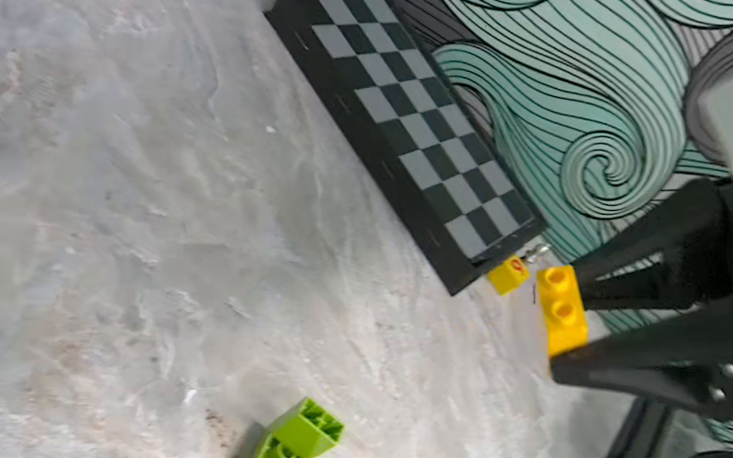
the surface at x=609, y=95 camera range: 73.8 centimetres
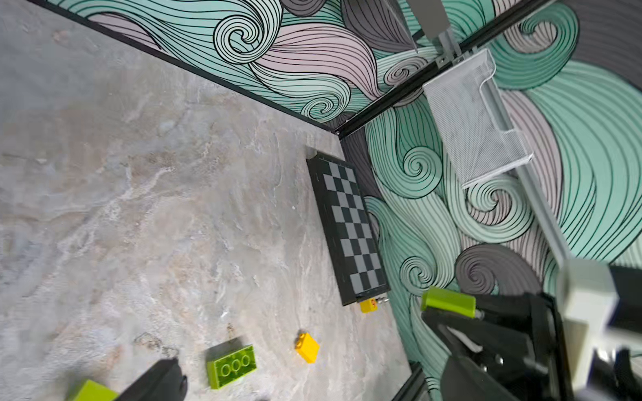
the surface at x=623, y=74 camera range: 60.7 centimetres
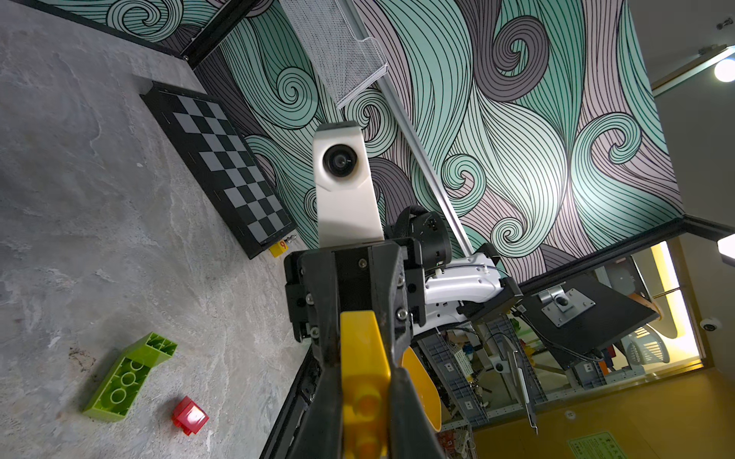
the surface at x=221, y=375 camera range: 39.2 centimetres
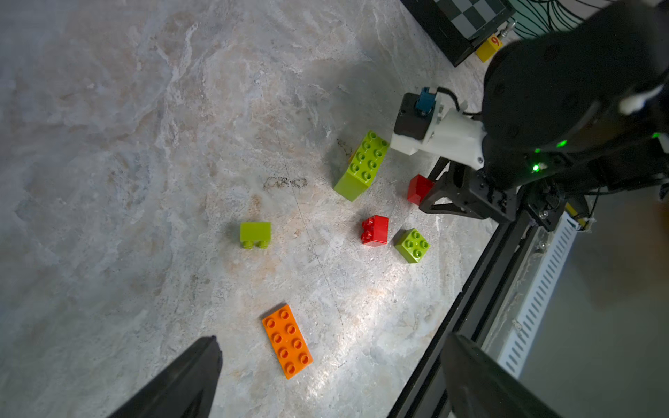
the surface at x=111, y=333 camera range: 22.3 centimetres
